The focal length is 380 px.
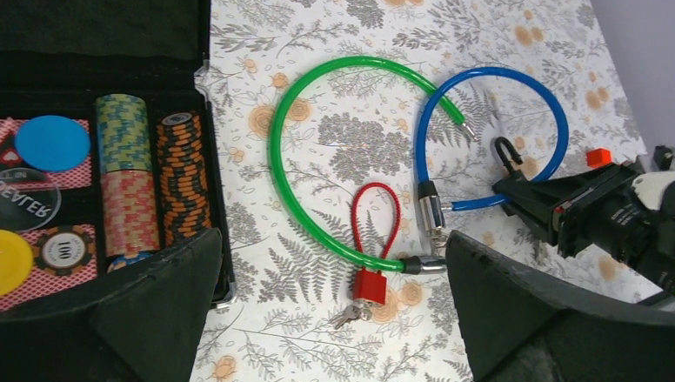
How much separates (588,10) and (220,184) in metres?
0.820

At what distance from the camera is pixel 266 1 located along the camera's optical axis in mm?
449

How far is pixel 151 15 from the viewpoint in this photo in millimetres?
307

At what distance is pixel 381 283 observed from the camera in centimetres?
39.9

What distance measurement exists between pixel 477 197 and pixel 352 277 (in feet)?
0.718

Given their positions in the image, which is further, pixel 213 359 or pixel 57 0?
pixel 213 359

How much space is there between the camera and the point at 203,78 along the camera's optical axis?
1.296 ft

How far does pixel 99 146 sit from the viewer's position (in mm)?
307

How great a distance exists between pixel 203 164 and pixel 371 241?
0.200 m

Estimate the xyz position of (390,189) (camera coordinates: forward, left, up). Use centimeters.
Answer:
(45.6, -6.5, 0.2)

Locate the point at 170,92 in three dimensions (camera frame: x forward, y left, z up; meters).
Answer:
(0.342, 0.155, 0.091)

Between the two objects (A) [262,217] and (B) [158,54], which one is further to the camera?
(A) [262,217]

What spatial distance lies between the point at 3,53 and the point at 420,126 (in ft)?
1.386

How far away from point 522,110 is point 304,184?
394 mm

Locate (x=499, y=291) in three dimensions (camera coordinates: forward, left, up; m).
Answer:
(0.098, -0.042, -0.026)

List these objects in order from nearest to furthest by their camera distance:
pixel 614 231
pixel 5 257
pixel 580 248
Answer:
1. pixel 5 257
2. pixel 614 231
3. pixel 580 248

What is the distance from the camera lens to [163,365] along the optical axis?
0.328ft

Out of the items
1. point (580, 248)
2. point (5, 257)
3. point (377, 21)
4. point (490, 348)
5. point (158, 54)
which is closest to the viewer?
point (490, 348)

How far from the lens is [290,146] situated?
0.416m

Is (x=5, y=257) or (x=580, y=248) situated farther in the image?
(x=580, y=248)

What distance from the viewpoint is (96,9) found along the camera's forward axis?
29.0cm

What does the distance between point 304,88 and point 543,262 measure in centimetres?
40.8

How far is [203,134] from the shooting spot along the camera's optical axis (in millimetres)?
351
